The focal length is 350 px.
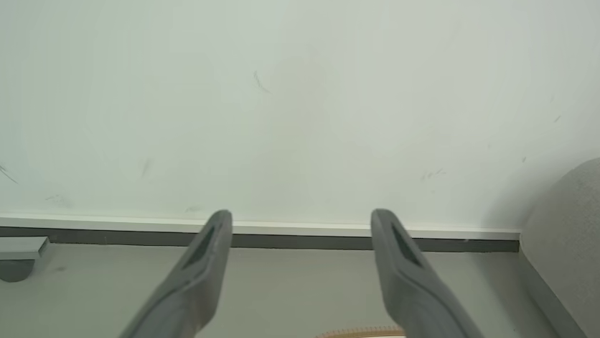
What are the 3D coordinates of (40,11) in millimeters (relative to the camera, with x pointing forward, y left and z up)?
(517, 378, 230)

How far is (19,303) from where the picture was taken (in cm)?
56.0

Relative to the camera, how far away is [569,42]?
2.040 feet

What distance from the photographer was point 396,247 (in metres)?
0.094

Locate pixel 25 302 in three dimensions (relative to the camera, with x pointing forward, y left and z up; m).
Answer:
(0.562, 0.479, -0.229)

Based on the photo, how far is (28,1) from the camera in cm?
51.0

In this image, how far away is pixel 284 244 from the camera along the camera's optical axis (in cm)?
75.3

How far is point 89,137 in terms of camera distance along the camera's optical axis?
60.7 centimetres

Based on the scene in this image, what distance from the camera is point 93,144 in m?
0.612

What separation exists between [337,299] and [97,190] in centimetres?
50.6

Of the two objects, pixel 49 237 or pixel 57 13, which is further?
pixel 49 237

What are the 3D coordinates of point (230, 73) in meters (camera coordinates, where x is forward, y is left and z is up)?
(0.588, 0.113, 0.154)

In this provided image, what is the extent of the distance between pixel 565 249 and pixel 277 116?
55.8 cm

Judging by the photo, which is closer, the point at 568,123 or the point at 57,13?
the point at 57,13

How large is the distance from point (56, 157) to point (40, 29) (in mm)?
213

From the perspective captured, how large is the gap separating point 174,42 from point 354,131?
336 millimetres

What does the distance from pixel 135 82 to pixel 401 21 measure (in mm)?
438

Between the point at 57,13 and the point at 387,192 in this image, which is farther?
the point at 387,192

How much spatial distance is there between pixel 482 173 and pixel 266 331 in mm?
540

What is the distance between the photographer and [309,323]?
0.600m

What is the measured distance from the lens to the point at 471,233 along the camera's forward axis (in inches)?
31.02
